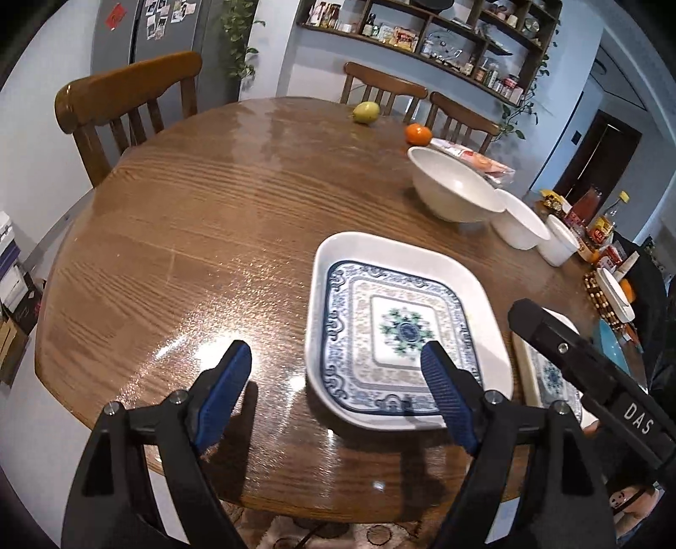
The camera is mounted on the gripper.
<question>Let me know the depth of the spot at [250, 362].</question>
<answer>11.1 cm</answer>
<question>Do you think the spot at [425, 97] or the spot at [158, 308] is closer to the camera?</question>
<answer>the spot at [158, 308]</answer>
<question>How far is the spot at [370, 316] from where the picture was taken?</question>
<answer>17.0 cm</answer>
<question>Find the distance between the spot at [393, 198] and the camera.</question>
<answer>29.9 cm</answer>
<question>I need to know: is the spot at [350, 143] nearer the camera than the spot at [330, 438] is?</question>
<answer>no</answer>
